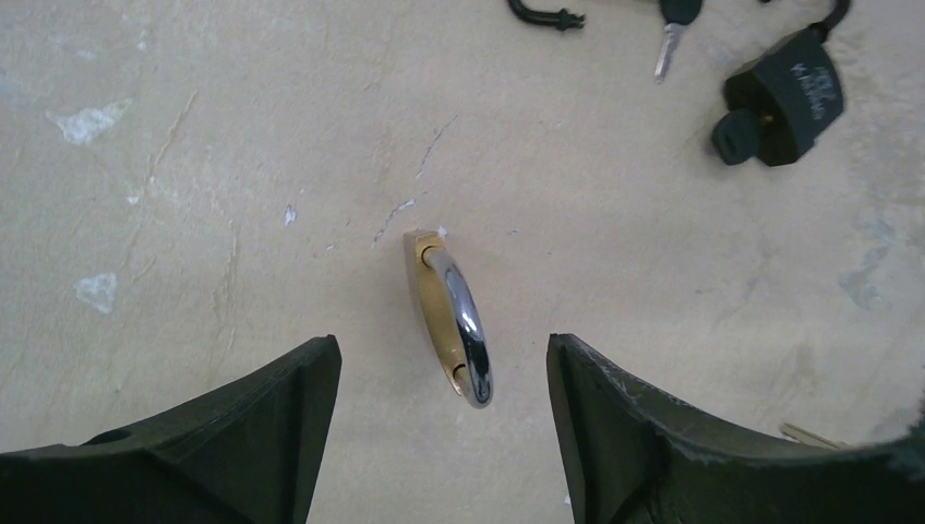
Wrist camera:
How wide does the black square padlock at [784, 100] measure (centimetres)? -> Roughly 5.5 centimeters.
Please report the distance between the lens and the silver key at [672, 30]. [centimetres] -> Depth: 24.9 centimeters.
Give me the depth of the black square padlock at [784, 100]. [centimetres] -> I'd estimate 23.5 centimeters.
